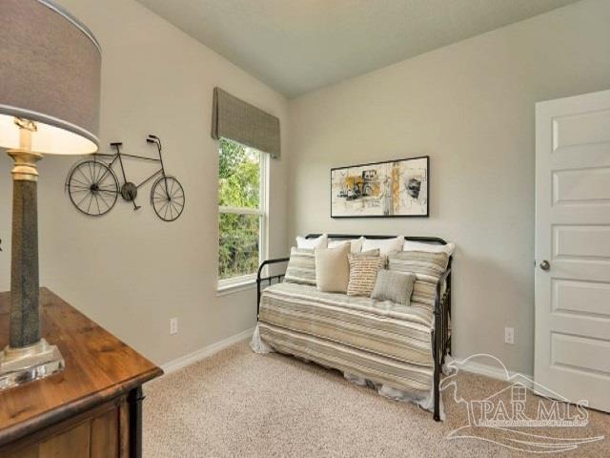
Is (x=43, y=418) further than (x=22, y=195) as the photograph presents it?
No

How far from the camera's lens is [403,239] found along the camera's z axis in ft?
8.42

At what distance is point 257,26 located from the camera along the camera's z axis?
2250 mm

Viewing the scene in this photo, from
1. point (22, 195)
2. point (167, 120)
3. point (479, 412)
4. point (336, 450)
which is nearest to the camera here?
point (22, 195)

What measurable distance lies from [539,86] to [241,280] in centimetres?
298

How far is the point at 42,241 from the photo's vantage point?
1.65m

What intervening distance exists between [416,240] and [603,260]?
117 cm

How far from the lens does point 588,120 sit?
72.1 inches

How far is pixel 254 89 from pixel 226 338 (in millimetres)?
2523

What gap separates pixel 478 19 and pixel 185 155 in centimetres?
249

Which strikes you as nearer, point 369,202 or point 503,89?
point 503,89

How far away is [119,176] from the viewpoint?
1.99m

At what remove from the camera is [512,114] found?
2.21 metres

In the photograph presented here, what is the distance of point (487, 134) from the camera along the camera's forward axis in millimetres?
2305

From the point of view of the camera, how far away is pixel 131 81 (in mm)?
2006

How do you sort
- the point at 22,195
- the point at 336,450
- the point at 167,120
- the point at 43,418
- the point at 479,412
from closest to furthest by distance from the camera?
the point at 43,418
the point at 22,195
the point at 336,450
the point at 479,412
the point at 167,120

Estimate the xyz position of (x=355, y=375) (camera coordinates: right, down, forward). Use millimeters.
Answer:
(357, 1043, 2051)

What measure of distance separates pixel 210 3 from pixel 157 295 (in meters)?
2.15

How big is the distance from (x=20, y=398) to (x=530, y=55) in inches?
125

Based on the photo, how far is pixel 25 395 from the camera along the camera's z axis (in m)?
0.58

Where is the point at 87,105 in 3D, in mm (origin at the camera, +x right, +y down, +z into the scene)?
(-513, -291, 678)

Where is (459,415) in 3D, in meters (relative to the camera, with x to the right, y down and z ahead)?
(0.94, 1.13, 1.74)

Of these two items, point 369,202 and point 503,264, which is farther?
point 369,202
